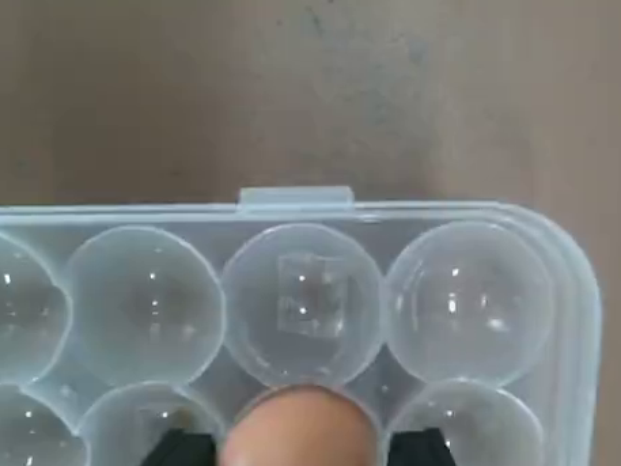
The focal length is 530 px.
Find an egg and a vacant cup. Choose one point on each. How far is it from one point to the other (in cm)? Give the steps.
Egg: pixel (298, 458), depth ≈ 13.9 cm
Vacant cup: pixel (300, 284), depth ≈ 16.2 cm
Difference across the image ≈ 4.6 cm
Depth difference = 16.2 − 13.9 = 2.3 cm
Distance = √(difference across the image² + depth difference²) = √(4.6² + 2.3²) = 5.1 cm
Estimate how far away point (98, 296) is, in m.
0.16
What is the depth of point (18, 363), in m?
0.16
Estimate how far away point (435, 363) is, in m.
0.16
